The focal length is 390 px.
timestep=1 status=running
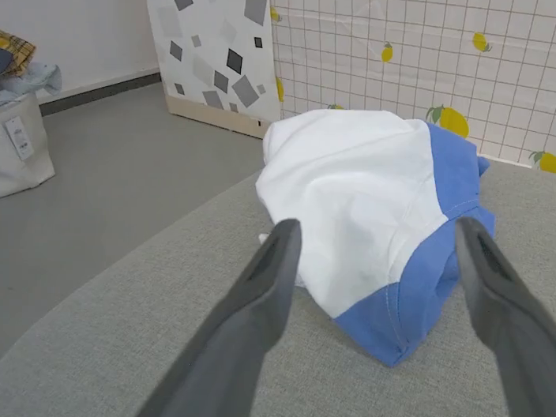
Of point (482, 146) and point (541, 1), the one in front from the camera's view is point (541, 1).
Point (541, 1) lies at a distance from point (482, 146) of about 360 mm.
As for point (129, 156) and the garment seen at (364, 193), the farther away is point (129, 156).
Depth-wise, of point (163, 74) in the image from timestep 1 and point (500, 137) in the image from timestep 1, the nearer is point (500, 137) in the image from timestep 1.
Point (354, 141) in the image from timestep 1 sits 298 mm from the camera.
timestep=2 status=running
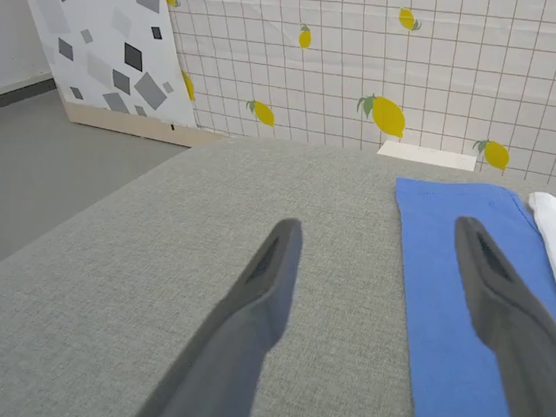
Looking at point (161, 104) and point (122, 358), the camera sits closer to point (122, 358).
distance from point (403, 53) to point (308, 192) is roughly 603 mm
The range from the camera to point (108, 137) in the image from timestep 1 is 1604 mm.
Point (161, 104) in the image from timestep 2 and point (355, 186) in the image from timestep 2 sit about 1029 mm from each other.
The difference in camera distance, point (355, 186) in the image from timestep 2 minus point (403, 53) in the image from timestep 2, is -450 mm.
